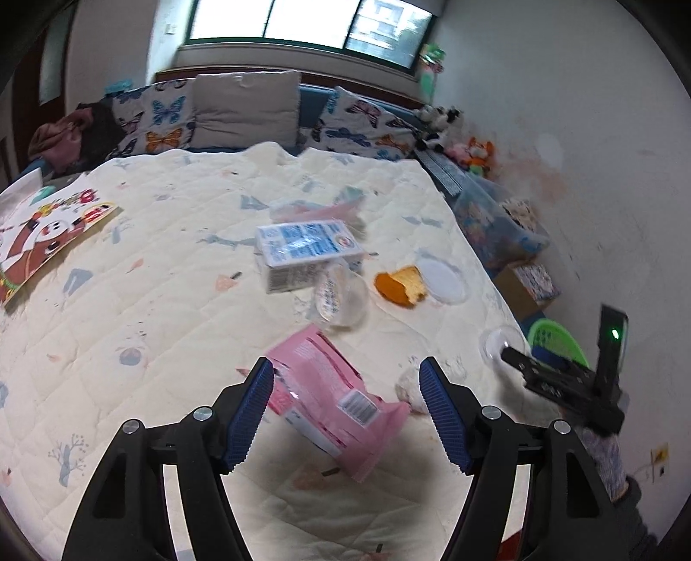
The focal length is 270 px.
**Question:** If I'm looking through this camera, how far away is the point at [250, 139]? Tell me briefly.
**Answer:** Relative to the camera, the point at [250, 139] sits at a depth of 1.177 m.

**Question:** Depth of the point at [483, 203] from the viewer? Tell me briefly.
**Answer:** From the viewpoint of this photo, the point at [483, 203] is 0.961 m away.

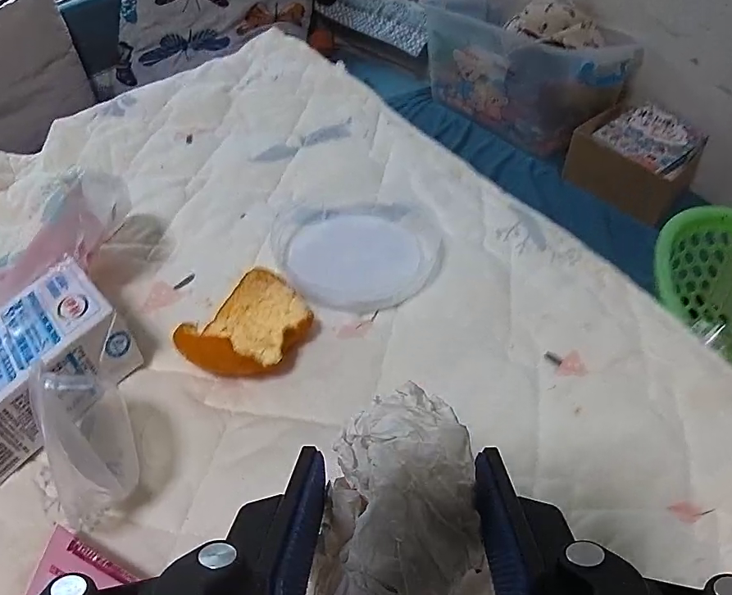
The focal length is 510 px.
**Question:** If I'm looking through this camera, how far away is the point at [428, 93]? Tell me briefly.
**Answer:** Relative to the camera, the point at [428, 93] sits at a depth of 1.168 m.

**Question:** Depth of the point at [215, 512] from the viewer? Tell me briefly.
**Answer:** From the viewpoint of this photo, the point at [215, 512] is 0.185 m away.

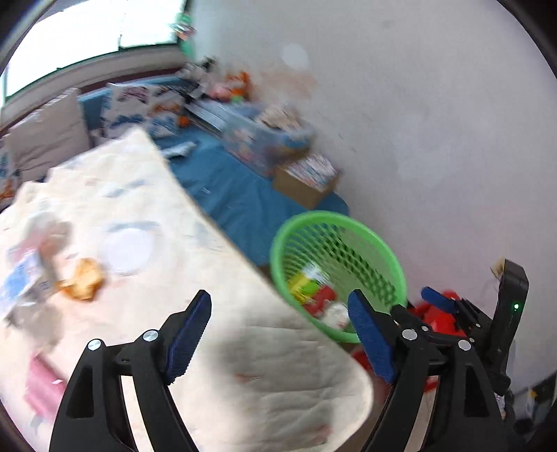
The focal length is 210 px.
**Question:** If I'm looking through this camera, how far away is the point at [436, 342]? Tell me briefly.
**Answer:** Relative to the camera, the point at [436, 342] sits at a depth of 0.127 m.

**Question:** Depth of the point at [338, 374] from the viewer? Tell me briefly.
**Answer:** From the viewpoint of this photo, the point at [338, 374] is 0.197 m away.

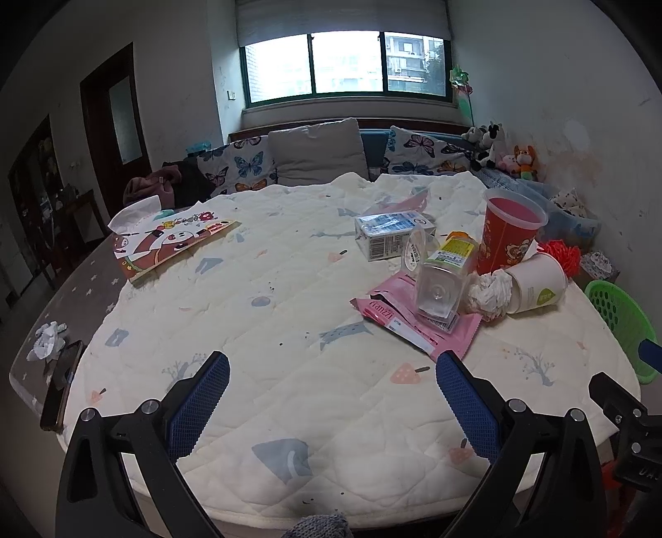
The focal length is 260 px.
**Question:** If I'm looking through this camera, how far away is the point at [390, 149]? Tell me briefly.
**Answer:** Relative to the camera, the point at [390, 149] sits at a depth of 1.461 m.

**Question:** Depth of the point at [308, 160] from the viewer? Tell me briefly.
**Answer:** From the viewpoint of this photo, the point at [308, 160] is 1.475 m away.

